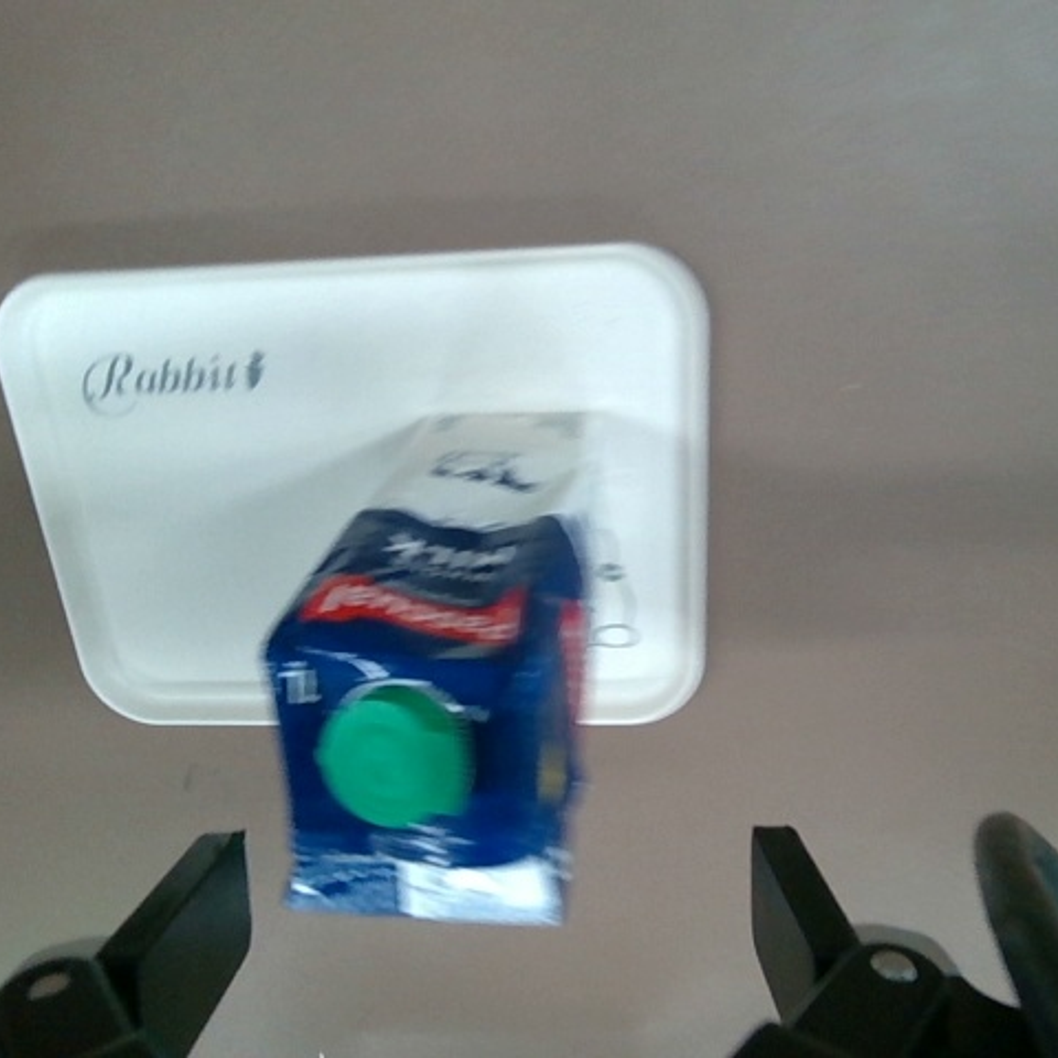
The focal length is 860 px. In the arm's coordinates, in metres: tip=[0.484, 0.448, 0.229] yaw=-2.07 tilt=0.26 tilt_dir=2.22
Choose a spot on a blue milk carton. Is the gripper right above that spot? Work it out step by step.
Blue milk carton: at (426, 660)
Spot straight below the gripper: (528, 721)
Offset right in the image ≈ -0.024 m
Offset up in the image ≈ 0.014 m
Image right, in the arm's axes = (cos(yaw), sin(yaw)) = (cos(-2.07), sin(-2.07)) = (-0.479, -0.878)
Image up, in the arm's axes = (-sin(yaw), cos(yaw)) = (0.878, -0.479)
Move = offset right × image right + offset up × image up = -0.024 × (-0.479, -0.878) + 0.014 × (0.878, -0.479) = (0.024, 0.014) m
Goal = tip + move = (0.484, 0.448) + (0.024, 0.014) = (0.508, 0.462) m
Distance to move = √(0.024² + 0.014²) = 0.028 m
Lined up (within 0.02 m)? 0.028 ≥ 0.02, so no
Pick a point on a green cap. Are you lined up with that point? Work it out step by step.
Green cap: at (391, 754)
Spot straight below the gripper: (528, 721)
Offset right in the image ≈ -0.031 m
Offset up in the image ≈ -0.004 m
Image right, in the arm's axes = (cos(yaw), sin(yaw)) = (cos(-2.07), sin(-2.07)) = (-0.479, -0.878)
Image up, in the arm's axes = (-sin(yaw), cos(yaw)) = (0.878, -0.479)
Move = offset right × image right + offset up × image up = -0.031 × (-0.479, -0.878) + (-0.004) × (0.878, -0.479) = (0.011, 0.029) m
Goal = tip + move = (0.484, 0.448) + (0.011, 0.029) = (0.495, 0.477) m
Distance to move = √(0.011² + 0.029²) = 0.031 m
Lined up (within 0.02 m)? 0.031 ≥ 0.02, so no
